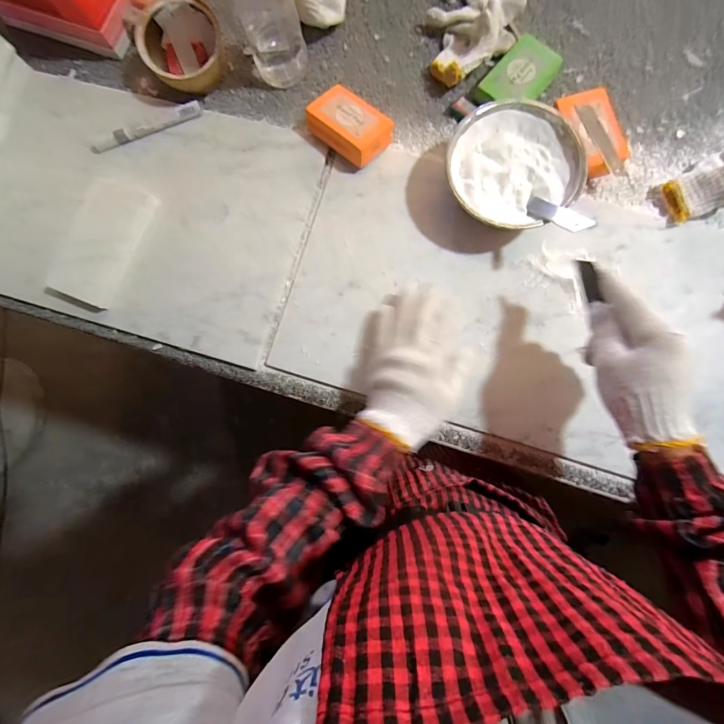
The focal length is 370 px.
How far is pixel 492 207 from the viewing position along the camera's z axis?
0.41m

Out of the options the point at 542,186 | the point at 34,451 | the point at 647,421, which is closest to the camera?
the point at 647,421

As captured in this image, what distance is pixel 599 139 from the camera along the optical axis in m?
0.43

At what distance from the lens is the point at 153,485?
1.33 metres

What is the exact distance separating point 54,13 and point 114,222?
0.30 metres

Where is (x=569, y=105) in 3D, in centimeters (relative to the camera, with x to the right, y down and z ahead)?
(24.7, -30.6, 44.1)

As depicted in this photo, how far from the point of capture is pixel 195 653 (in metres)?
0.21

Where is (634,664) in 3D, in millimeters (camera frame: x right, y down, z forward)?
(102, 114, 139)

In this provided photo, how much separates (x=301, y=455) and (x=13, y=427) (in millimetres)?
1486

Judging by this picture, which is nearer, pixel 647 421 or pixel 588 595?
pixel 588 595

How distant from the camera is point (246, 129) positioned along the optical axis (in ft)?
1.59

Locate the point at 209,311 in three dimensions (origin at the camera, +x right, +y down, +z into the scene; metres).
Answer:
(-0.185, -0.061, 0.448)

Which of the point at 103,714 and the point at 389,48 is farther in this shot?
the point at 389,48

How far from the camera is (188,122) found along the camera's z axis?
0.49m

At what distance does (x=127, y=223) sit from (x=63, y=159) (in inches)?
5.70

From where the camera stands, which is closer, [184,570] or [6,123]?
[184,570]

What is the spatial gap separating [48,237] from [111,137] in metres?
0.15

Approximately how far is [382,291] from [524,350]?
17.8 cm

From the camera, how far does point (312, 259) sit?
0.45 m

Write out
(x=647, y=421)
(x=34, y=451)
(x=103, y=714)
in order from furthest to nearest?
(x=34, y=451) → (x=647, y=421) → (x=103, y=714)

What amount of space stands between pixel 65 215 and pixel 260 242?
9.77 inches

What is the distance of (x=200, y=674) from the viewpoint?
0.646ft

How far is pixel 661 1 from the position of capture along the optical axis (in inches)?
19.32
